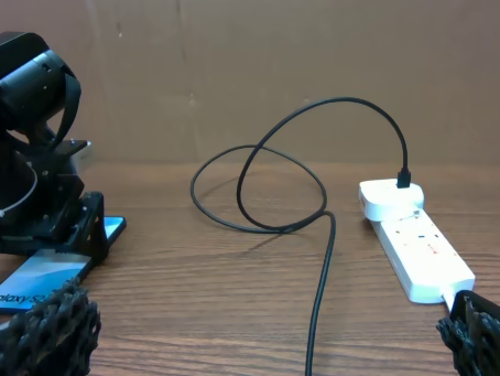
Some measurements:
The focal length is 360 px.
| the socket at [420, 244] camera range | 37.3 centimetres. |
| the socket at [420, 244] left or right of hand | Right. |
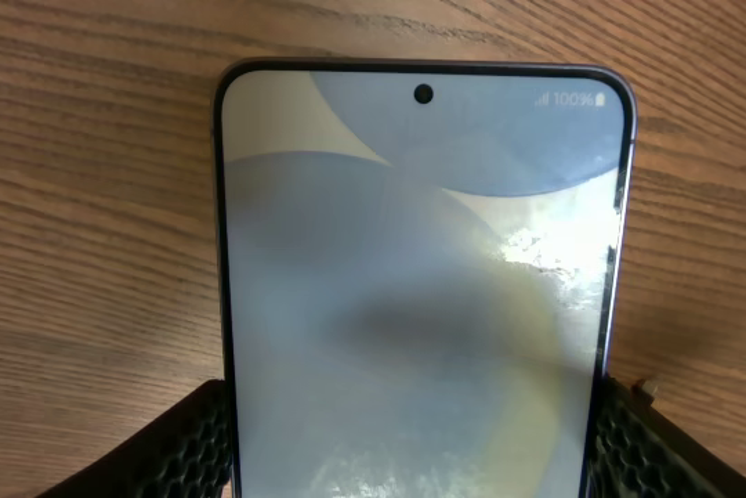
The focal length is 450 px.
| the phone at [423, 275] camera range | 8.6 centimetres. |
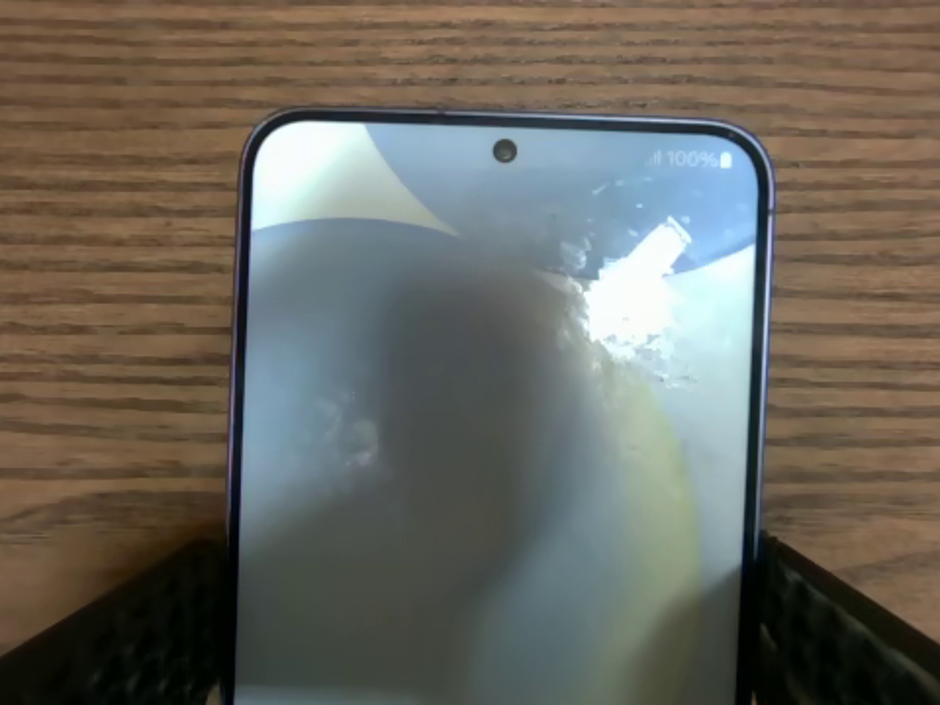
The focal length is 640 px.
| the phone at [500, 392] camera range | 8.8 centimetres. |
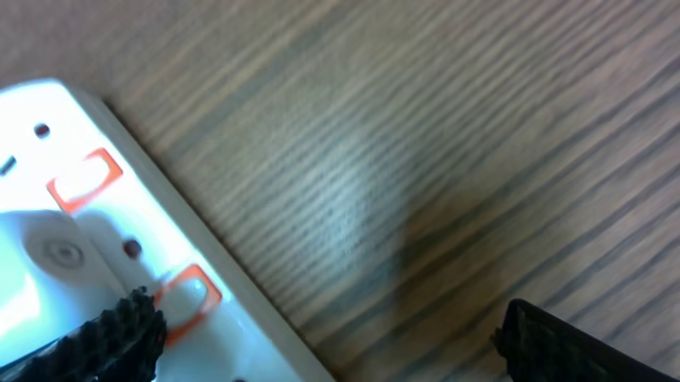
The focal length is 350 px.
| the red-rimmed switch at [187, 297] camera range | 10.6 centimetres. |
